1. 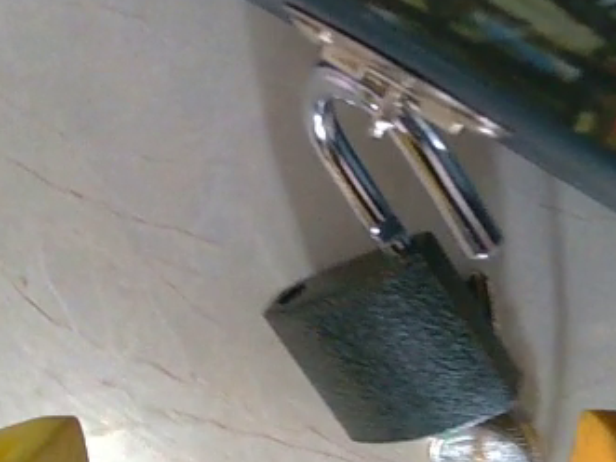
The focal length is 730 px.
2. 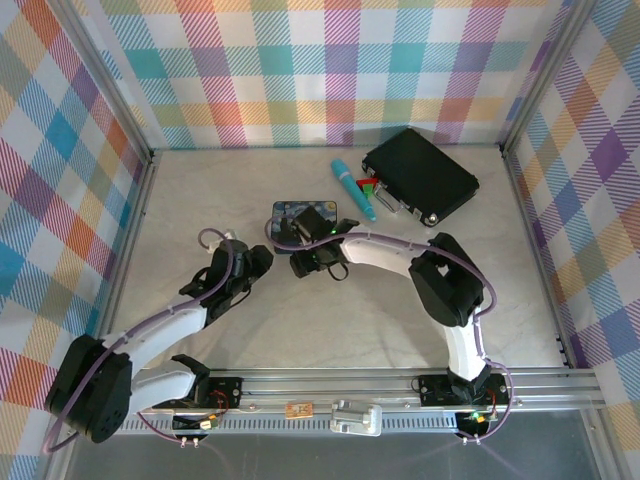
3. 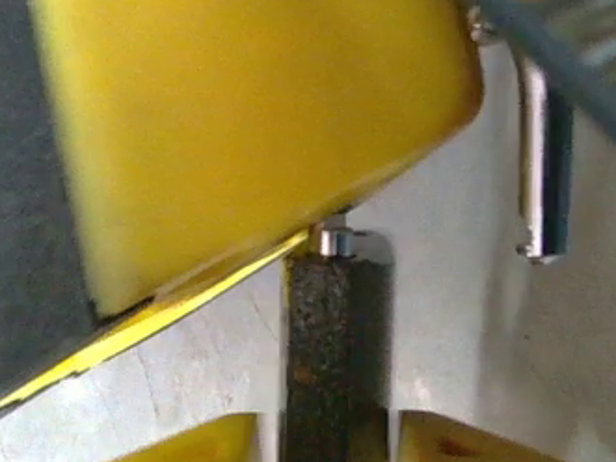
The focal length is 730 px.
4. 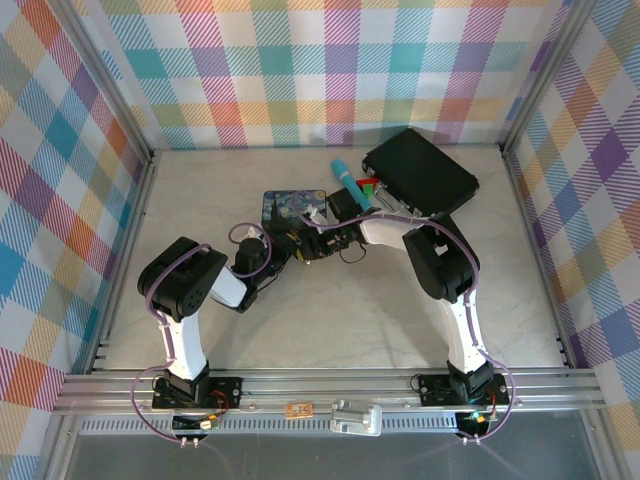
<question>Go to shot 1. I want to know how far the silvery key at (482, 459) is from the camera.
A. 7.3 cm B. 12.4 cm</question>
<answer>B</answer>
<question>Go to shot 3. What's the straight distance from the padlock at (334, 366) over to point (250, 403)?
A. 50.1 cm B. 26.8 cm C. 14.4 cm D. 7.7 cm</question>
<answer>D</answer>
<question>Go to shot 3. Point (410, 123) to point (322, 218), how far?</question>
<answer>1.5 cm.</answer>
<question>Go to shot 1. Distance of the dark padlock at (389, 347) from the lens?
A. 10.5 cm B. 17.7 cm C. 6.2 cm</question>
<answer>A</answer>
